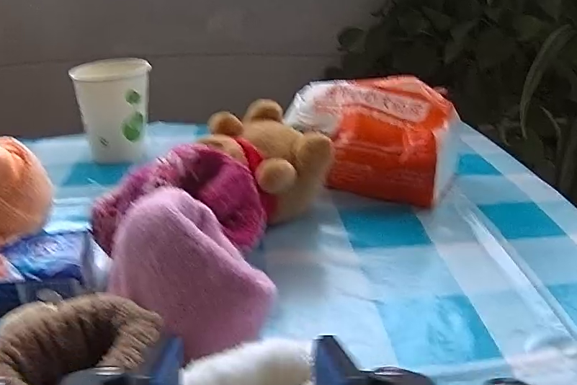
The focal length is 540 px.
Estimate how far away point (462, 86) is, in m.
0.716
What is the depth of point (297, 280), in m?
0.292
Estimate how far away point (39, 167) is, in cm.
31.5
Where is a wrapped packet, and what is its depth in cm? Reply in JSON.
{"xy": [392, 137], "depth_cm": 35.9}
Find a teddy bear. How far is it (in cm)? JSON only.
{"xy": [276, 158], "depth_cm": 30.8}
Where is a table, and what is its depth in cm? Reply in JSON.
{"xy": [529, 267], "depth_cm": 29.3}
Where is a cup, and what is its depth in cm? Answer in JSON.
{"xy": [112, 108], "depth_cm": 42.9}
